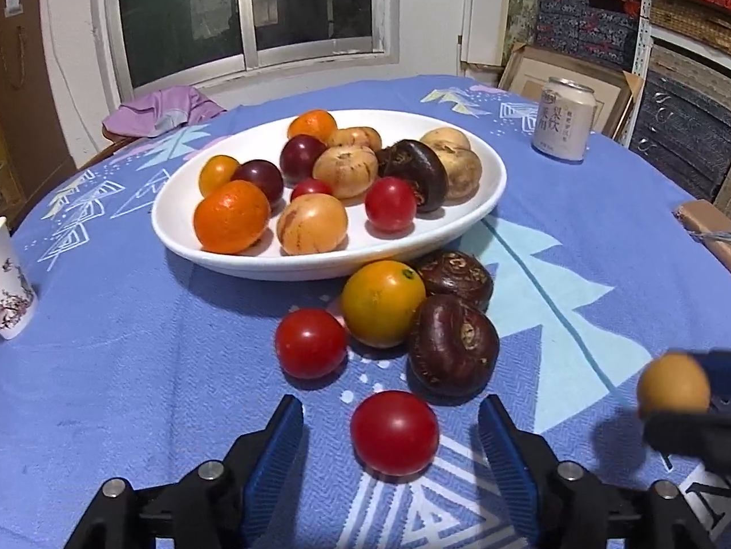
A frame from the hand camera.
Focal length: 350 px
Which side of the orange fruit at x=231, y=217, left or right in the camera view, faces away from the red tomato at x=393, y=427? -> left
Someone sees this photo reflected in a mirror. Which half, left or right, should they look at to find the part of the purple garment at x=158, y=112? -> right
If this camera image were flipped horizontally twice, which side of the orange fruit at x=231, y=217 would the red tomato at x=393, y=427 be on: right or left? -> right
Which of the orange fruit at x=231, y=217 or the red tomato at x=393, y=427 would a wiper moving upward from the image's bottom border reach sooner? -> the red tomato
To slide the purple garment at x=158, y=112 to the nearest side edge of the photo, which way should it move, left or right? -> left
Flicking between left and right images of a stereo camera here, which would appear to jump less: the orange fruit at x=231, y=217 or the red tomato at x=393, y=427? -> the orange fruit
